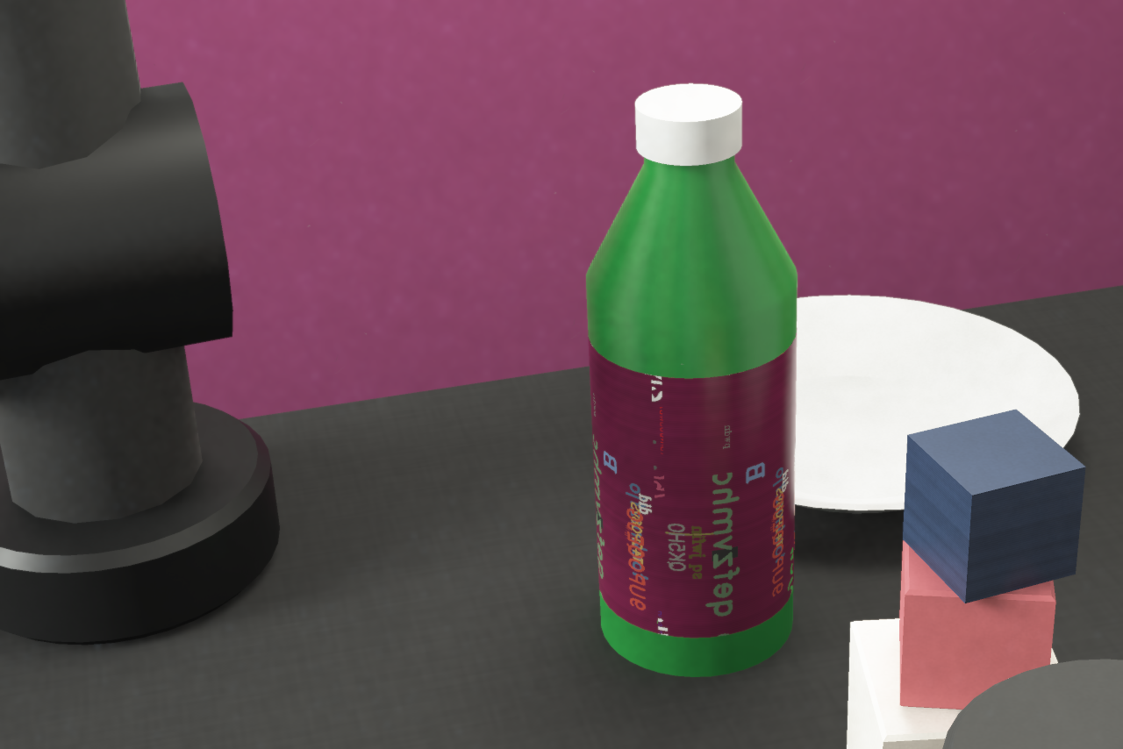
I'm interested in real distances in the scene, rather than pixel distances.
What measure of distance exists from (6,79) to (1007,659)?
335mm

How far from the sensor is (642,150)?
55.0 cm

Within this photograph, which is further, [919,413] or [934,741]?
[919,413]

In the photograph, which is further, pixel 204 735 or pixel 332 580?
pixel 332 580

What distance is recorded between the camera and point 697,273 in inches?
21.57

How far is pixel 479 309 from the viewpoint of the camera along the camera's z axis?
3.296 feet

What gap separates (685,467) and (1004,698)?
21.8 cm

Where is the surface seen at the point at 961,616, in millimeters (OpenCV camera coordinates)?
(89, 54, 433)

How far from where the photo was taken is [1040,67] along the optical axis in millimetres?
1015

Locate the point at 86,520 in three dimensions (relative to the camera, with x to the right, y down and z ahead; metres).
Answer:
(-0.155, 0.048, 0.637)

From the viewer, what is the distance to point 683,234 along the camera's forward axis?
21.57 inches

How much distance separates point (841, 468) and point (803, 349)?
8.1 cm

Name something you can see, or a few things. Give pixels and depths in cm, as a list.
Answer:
- bottle [693,401]: 56.0 cm

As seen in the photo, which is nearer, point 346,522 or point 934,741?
point 934,741

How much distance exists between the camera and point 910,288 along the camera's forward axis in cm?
105.9

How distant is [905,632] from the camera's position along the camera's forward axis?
17.22 inches

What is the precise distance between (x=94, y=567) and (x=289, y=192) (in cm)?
36.5

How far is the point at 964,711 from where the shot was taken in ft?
1.175
